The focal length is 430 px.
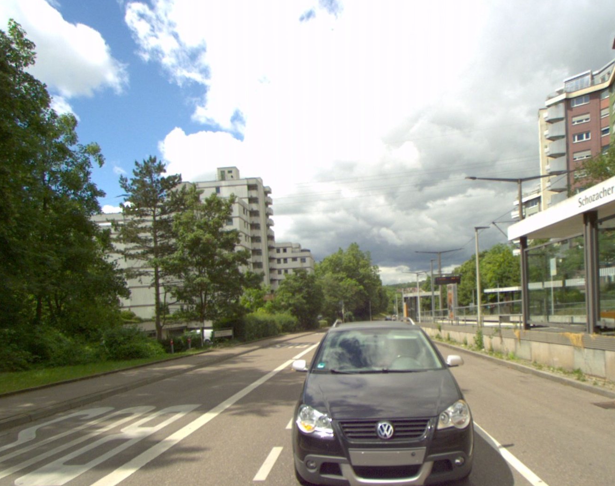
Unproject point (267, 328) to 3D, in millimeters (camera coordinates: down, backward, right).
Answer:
(7018, -34482, -3113)

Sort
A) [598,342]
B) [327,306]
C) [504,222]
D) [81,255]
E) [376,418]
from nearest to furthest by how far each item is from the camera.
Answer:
[376,418] < [598,342] < [81,255] < [504,222] < [327,306]

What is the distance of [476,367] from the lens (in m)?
12.1

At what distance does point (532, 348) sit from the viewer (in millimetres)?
10877

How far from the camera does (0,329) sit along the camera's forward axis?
17.9 m

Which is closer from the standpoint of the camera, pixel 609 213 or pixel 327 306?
pixel 609 213

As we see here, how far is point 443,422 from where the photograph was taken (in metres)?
3.14

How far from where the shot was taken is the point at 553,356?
31.7 feet

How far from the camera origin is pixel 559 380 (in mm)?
8463

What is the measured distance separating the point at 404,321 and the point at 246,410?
138 feet

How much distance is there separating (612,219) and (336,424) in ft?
28.4

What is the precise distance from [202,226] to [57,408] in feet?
60.3

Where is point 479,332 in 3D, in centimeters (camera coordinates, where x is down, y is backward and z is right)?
(345, -1561, 675)

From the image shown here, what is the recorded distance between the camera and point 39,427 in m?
7.39

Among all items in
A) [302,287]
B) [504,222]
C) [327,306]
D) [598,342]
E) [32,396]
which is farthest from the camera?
[327,306]

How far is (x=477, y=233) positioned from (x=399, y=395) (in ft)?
47.7

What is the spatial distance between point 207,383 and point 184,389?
83 cm

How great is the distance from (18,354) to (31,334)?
3.97 ft

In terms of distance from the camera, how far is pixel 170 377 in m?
12.5

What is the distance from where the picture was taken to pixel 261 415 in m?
7.28

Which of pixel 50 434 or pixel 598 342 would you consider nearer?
pixel 50 434

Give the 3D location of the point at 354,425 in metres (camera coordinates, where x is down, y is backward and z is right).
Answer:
(1.43, -3.15, 0.38)

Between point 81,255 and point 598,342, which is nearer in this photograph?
point 598,342
